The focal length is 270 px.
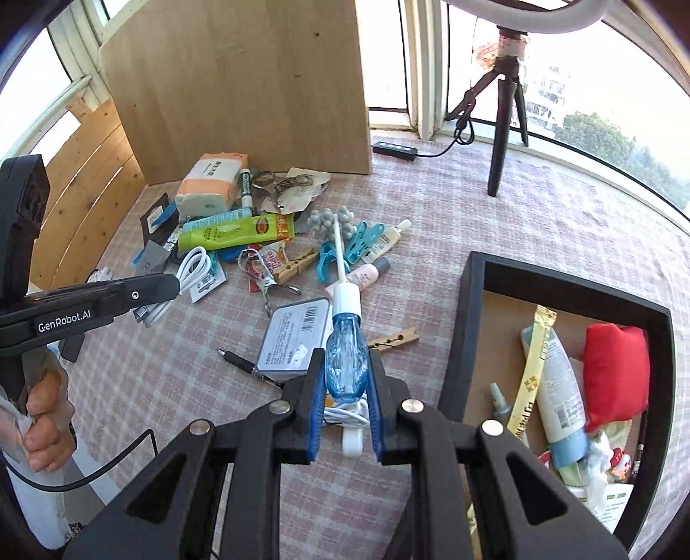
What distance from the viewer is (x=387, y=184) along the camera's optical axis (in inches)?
12.91

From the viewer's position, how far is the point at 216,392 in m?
0.236

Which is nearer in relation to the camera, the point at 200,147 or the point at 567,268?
the point at 567,268

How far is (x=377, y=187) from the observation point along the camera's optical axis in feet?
1.077

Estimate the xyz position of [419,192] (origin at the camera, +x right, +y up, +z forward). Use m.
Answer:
(0.093, 0.120, 0.314)

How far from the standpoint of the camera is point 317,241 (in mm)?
281

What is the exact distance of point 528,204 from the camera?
0.926 feet

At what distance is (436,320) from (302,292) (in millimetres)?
136

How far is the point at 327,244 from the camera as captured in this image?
0.284 meters

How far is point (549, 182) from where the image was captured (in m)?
0.294

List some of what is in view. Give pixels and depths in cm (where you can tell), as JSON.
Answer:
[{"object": "clear blue bottle", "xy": [346, 357]}, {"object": "grey case", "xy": [289, 335], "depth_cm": 21.5}, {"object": "black pen", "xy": [246, 365], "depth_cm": 23.8}]

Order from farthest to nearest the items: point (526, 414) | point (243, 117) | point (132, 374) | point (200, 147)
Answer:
point (200, 147)
point (243, 117)
point (132, 374)
point (526, 414)

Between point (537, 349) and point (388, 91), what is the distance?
0.430m

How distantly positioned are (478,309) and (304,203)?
0.232 metres

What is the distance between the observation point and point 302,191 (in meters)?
0.319

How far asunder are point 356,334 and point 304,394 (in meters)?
0.041

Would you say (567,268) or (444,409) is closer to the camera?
(444,409)

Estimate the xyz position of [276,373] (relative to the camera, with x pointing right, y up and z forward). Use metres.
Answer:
(-0.054, -0.068, 0.197)
